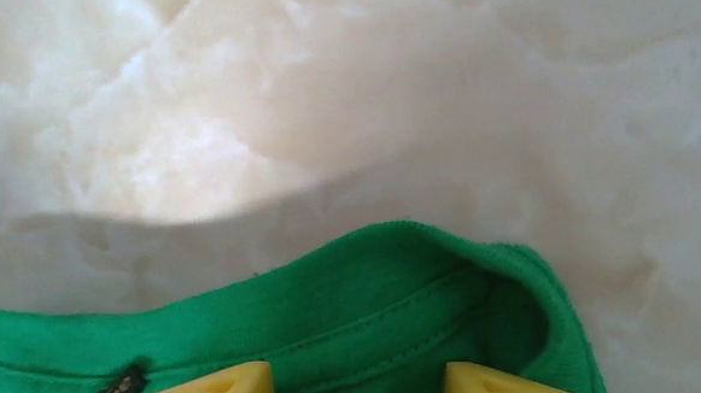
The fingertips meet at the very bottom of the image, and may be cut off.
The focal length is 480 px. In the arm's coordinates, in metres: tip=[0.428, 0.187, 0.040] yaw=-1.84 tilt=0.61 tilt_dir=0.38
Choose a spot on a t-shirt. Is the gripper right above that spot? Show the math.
T-shirt: pixel (368, 310)
Going straight down, the gripper lands at: (370, 376)
Offset right in the image ≈ -0.001 m
Offset up in the image ≈ 0.014 m
Image right, in the arm's axes = (cos(yaw), sin(yaw)) = (cos(-1.84), sin(-1.84)) = (-0.266, -0.964)
Image up, in the arm's axes = (-sin(yaw), cos(yaw)) = (0.964, -0.266)
Move = offset right × image right + offset up × image up = -0.001 × (-0.266, -0.964) + 0.014 × (0.964, -0.266) = (0.014, -0.003) m
Goal = tip + move = (0.428, 0.187) + (0.014, -0.003) = (0.442, 0.184) m
Length of the move = √(0.014² + (-0.003)²) = 0.014 m
Lined up (within 0.02 m)? 0.014 < 0.02, so yes
